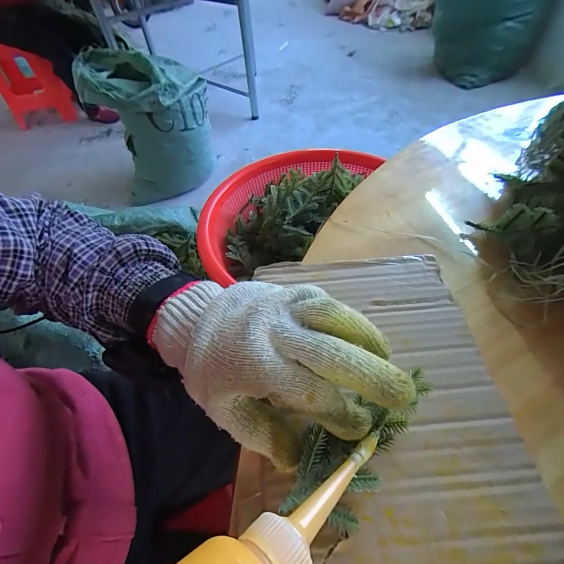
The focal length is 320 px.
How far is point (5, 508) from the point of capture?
208 mm

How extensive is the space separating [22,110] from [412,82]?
7.767ft

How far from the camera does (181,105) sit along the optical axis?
1236 mm

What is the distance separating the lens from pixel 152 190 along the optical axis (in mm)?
1526

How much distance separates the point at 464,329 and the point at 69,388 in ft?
1.35

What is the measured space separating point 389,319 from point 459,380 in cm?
6.6

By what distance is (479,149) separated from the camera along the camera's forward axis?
19.71 inches

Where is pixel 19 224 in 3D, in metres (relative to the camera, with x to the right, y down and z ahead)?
(-0.221, -0.048, 0.273)

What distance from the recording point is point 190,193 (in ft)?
5.17

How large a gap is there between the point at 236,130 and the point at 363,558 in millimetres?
2108

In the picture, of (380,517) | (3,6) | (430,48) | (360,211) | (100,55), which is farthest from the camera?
(430,48)

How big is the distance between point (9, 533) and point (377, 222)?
1.267ft

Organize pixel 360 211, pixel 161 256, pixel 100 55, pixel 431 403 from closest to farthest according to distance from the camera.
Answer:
pixel 431 403 → pixel 161 256 → pixel 360 211 → pixel 100 55

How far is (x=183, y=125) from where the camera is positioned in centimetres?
130.3

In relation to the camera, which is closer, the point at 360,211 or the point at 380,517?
the point at 380,517

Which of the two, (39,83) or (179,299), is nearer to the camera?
(179,299)

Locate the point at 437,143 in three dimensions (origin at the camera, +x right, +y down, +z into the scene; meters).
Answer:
(0.237, -0.212, 0.494)

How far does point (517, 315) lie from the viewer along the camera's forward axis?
0.27m

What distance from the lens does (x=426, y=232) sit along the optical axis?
13.26 inches

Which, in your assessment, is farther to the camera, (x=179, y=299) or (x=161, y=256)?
(x=161, y=256)

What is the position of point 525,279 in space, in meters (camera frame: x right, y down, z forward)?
(0.213, -0.002, 0.284)

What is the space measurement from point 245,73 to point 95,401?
230.5 cm

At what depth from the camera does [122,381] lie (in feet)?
1.34
